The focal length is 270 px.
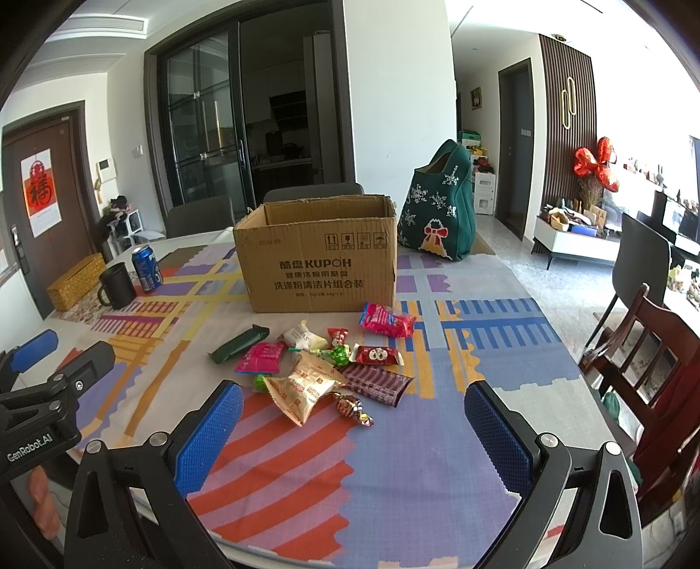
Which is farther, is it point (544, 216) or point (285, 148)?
point (285, 148)

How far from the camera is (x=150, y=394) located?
28.2cm

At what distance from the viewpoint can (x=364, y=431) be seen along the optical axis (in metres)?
0.251

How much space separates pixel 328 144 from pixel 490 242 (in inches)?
75.57

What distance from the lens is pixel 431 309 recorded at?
0.412 m

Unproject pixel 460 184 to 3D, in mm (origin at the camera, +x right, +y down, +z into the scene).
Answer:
(218, -239, 484)

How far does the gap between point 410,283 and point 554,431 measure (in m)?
0.347

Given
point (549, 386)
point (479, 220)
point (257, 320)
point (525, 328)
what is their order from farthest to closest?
point (479, 220), point (257, 320), point (525, 328), point (549, 386)

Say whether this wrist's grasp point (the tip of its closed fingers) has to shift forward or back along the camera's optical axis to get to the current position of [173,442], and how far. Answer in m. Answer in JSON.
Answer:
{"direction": "back", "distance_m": 0.070}

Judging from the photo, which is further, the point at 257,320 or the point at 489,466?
the point at 257,320

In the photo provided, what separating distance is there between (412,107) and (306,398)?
154.1 cm

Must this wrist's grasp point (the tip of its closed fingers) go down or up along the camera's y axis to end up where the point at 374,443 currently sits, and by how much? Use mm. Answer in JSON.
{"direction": "down", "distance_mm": 102}

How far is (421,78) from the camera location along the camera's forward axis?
1075 millimetres

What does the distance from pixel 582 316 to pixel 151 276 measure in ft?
7.582

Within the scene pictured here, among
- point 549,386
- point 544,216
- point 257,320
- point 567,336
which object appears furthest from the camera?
point 544,216

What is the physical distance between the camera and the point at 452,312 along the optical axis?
0.404 meters

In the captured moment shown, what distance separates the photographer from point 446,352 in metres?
0.334

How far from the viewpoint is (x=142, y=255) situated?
49.0cm

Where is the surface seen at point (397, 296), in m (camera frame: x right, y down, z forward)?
(0.072, -0.009, 0.450)

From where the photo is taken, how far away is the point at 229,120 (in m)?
1.379

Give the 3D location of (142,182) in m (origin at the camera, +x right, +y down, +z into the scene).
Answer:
(-1.690, -0.954, 1.504)

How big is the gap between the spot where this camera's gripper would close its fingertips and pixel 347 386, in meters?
0.177

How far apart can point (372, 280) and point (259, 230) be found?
0.172 metres

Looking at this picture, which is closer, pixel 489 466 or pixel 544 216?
pixel 489 466

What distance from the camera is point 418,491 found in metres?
0.191

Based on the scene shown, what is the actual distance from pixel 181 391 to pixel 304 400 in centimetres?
18.5

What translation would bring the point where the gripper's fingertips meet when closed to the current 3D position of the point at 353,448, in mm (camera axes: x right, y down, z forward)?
(-1, 106, 105)
